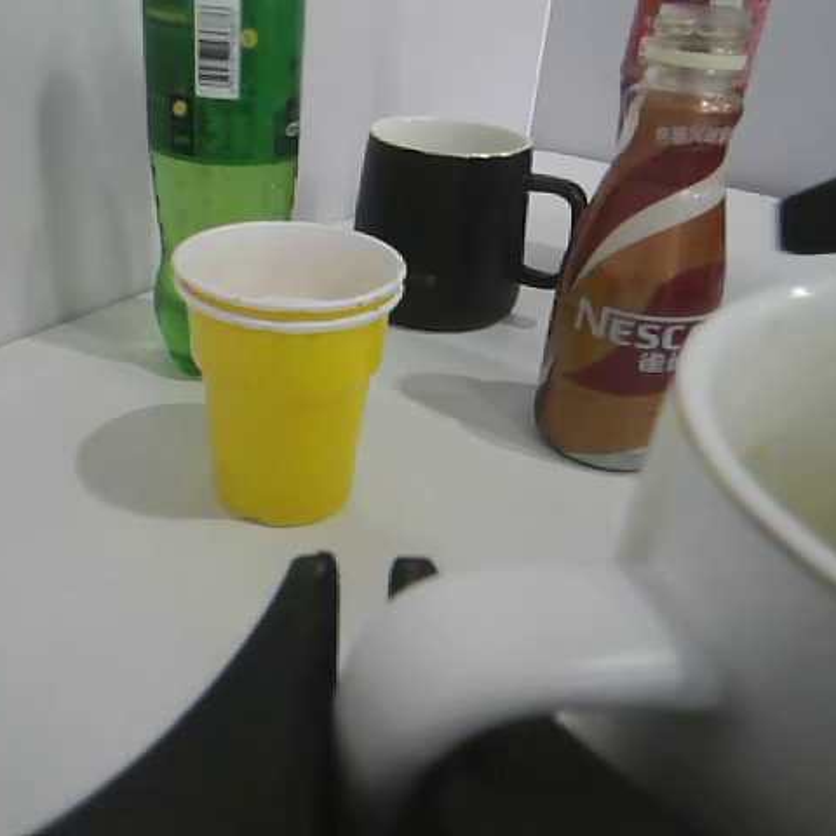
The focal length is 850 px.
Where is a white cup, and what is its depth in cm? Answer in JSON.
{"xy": [721, 662], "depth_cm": 7.1}
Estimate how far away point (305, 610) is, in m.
0.099
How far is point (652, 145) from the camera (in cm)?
27.4
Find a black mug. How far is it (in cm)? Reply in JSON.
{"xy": [448, 183], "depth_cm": 38.9}
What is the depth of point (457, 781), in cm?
6.8
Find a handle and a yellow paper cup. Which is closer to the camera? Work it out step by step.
Handle: at (474, 652), depth ~ 7.0 cm
Yellow paper cup: at (277, 270), depth ~ 29.3 cm
Depths: 7.0 < 29.3
Closer: handle
